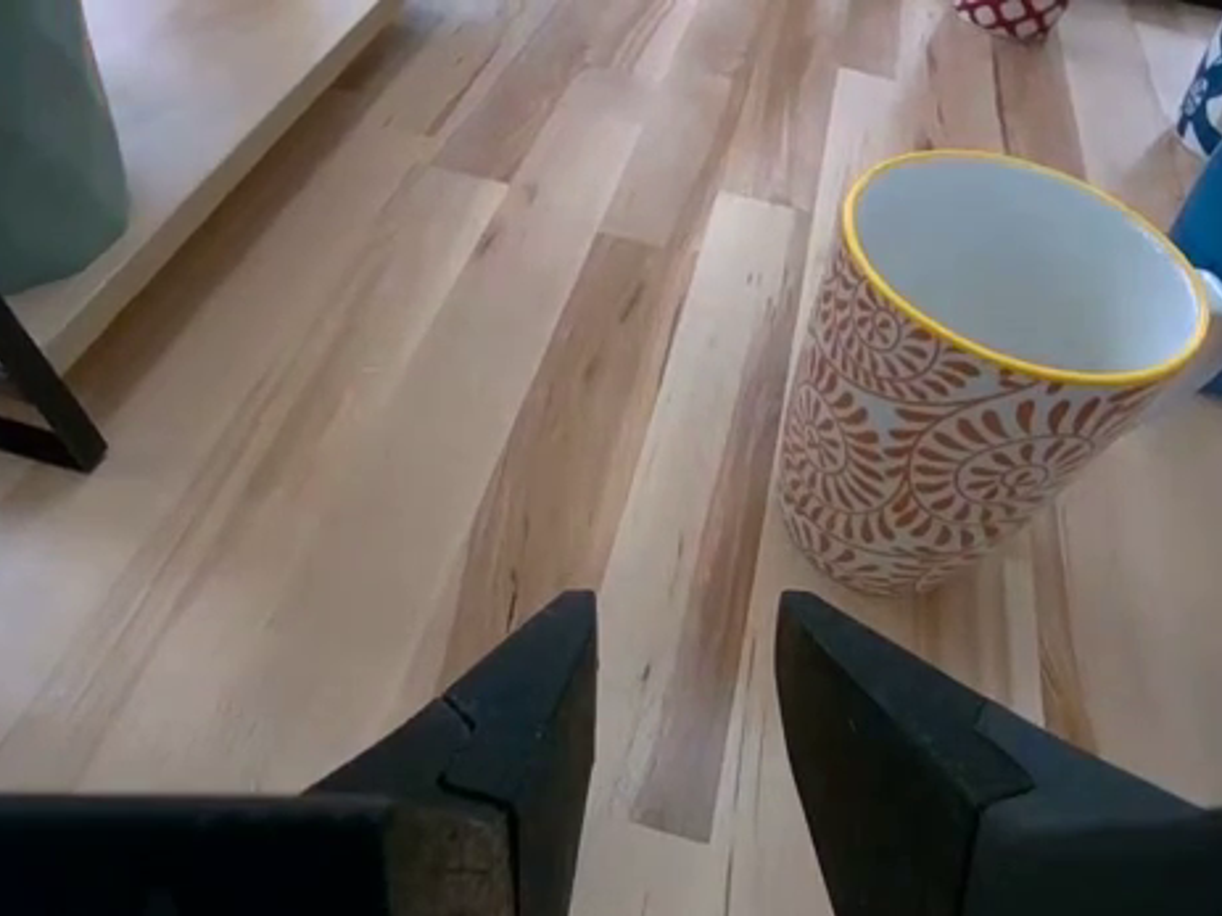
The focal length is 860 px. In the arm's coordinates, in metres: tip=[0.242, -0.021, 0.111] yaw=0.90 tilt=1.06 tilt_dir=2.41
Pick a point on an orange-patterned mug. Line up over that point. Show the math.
Orange-patterned mug: at (1017, 318)
Spot straight below the gripper: (612, 898)
Offset right in the picture ≈ 0.107 m
Offset up in the picture ≈ 0.136 m
Picture right, in the arm's axes = (cos(yaw), sin(yaw)) = (cos(0.90), sin(0.90)) = (0.622, 0.783)
Picture up, in the arm's axes = (-sin(yaw), cos(yaw)) = (-0.783, 0.622)
Move = offset right × picture right + offset up × picture up = 0.107 × (0.622, 0.783) + 0.136 × (-0.783, 0.622) = (-0.040, 0.168) m
New position = tip + move = (0.242, -0.021) + (-0.040, 0.168) = (0.202, 0.147) m
Distance to move = √((-0.040)² + 0.168²) = 0.173 m
Already lined up (within 0.02 m)? 0.173 ≥ 0.02, so no
